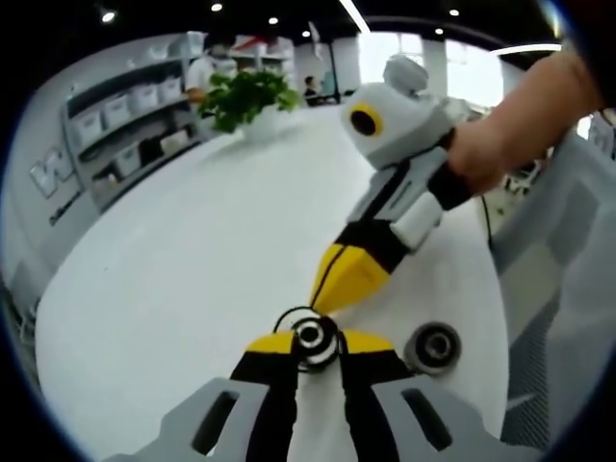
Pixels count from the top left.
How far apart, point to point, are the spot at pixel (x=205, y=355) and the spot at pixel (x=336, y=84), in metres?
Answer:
Just about 2.07 m.
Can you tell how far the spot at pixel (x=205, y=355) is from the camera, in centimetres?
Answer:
Close to 14 cm.
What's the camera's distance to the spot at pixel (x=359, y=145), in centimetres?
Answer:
Depth: 15 cm.
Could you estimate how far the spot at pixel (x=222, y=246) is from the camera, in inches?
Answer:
Somewhere near 10 in.
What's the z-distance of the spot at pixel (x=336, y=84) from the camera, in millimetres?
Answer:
The depth is 1511 mm.
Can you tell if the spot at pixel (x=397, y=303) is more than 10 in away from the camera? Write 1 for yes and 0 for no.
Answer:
0
